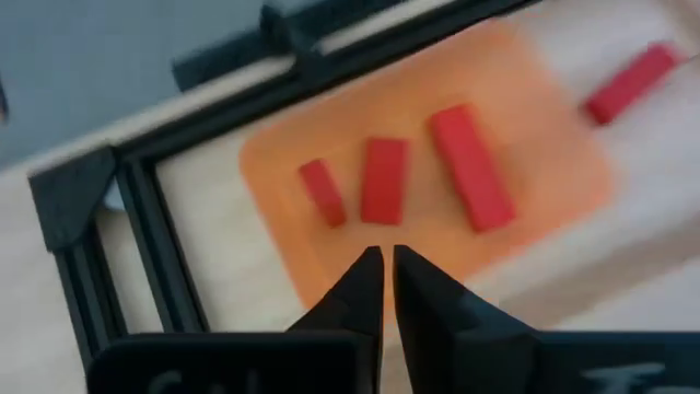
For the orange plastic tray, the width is 5.9 inches.
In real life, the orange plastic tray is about 9.8 inches long.
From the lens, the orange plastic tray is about 10.2 inches away.
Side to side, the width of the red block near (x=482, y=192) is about 1.1 inches.
